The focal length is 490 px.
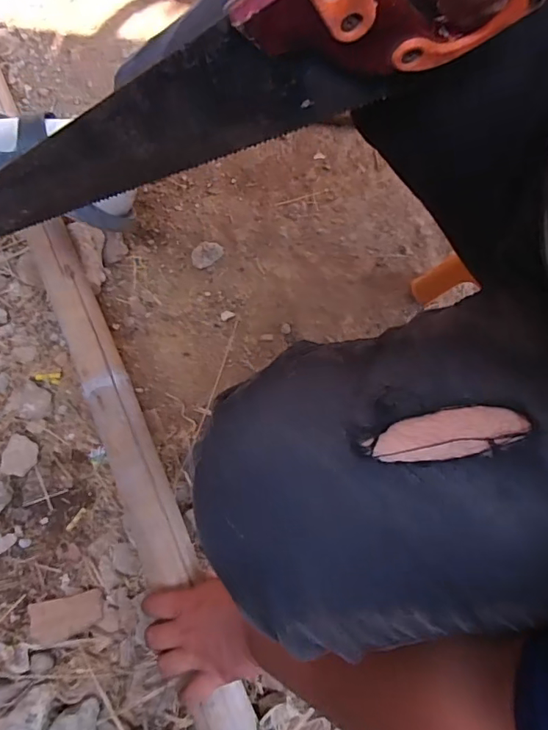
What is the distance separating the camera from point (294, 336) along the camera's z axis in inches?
29.37

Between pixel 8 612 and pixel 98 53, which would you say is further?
pixel 98 53

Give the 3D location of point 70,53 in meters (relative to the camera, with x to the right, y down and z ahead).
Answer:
(-0.367, -0.561, 0.818)

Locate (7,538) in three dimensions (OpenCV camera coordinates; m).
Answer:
(-0.367, 0.235, 0.648)

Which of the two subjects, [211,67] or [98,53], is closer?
[211,67]

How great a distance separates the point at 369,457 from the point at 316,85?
249 mm

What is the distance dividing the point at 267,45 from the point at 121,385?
0.416m

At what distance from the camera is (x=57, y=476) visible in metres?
0.674

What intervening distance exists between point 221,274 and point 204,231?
79 millimetres

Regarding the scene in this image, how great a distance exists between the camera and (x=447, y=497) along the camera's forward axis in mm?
222

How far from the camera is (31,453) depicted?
2.165 ft

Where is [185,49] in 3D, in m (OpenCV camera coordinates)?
(-0.053, -0.187, 0.275)

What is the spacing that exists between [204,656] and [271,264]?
0.520 m

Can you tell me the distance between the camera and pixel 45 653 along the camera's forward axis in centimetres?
60.2

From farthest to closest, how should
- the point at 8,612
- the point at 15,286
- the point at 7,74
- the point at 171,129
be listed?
1. the point at 7,74
2. the point at 15,286
3. the point at 8,612
4. the point at 171,129

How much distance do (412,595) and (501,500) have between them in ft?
0.190

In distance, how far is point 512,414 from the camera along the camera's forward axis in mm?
243

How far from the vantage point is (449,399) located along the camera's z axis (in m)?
0.240

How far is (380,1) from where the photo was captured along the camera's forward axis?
0.267 metres

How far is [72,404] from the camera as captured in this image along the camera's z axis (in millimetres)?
679

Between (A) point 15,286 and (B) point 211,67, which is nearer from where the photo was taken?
(B) point 211,67

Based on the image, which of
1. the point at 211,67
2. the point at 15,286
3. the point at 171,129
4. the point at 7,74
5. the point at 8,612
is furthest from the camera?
the point at 7,74

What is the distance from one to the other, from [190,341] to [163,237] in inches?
6.96
